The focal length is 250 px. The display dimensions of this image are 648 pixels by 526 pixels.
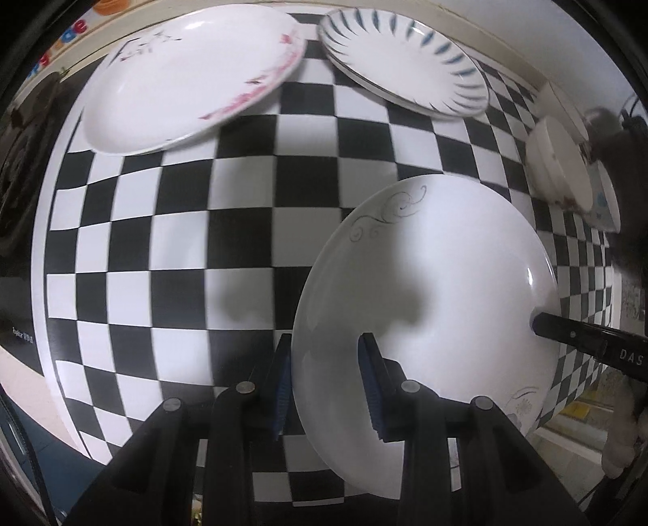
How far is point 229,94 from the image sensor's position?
0.161m

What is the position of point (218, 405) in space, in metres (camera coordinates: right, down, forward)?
(-0.035, 0.043, 0.068)

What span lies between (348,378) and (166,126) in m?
0.240

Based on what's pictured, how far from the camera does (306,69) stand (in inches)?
7.03

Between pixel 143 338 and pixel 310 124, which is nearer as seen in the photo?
pixel 143 338

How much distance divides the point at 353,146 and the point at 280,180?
0.066 metres

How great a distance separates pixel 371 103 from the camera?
186 millimetres

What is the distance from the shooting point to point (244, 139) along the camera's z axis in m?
0.166

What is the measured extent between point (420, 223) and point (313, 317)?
0.095m

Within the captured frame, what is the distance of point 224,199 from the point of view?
6.41 inches

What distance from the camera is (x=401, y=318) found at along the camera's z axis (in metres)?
0.159

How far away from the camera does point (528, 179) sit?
8.56 inches

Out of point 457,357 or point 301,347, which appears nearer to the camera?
point 301,347

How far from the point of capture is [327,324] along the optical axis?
0.137 metres

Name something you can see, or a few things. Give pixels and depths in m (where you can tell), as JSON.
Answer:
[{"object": "checkered counter", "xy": [182, 243], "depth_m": 0.157}, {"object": "blue-striped plate", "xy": [405, 61]}, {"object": "white bowl", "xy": [559, 162]}, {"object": "pink-flowered plate", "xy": [190, 77]}, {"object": "grey swirl", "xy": [391, 213], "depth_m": 0.149}]

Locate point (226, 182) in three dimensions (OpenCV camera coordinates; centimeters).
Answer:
(-7.3, -6.8, 16.3)

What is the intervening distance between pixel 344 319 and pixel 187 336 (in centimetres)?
11.2

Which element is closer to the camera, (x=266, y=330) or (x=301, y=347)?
(x=301, y=347)
